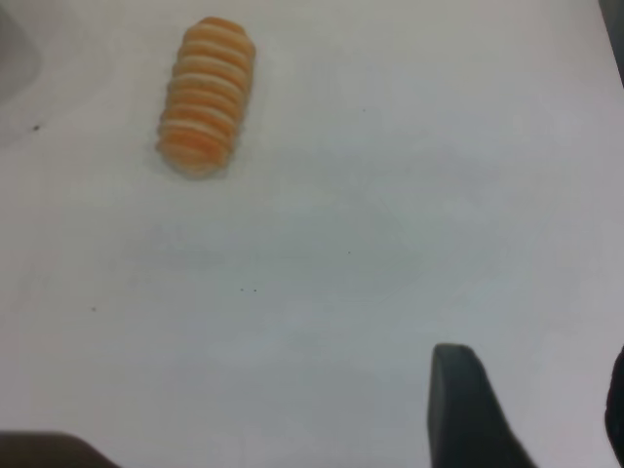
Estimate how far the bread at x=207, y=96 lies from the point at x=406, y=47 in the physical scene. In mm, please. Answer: 201
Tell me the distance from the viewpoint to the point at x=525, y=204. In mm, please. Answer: 485
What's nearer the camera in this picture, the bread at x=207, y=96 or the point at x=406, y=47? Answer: bread at x=207, y=96
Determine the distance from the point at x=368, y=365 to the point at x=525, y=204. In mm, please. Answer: 189
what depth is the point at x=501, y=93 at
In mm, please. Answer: 532
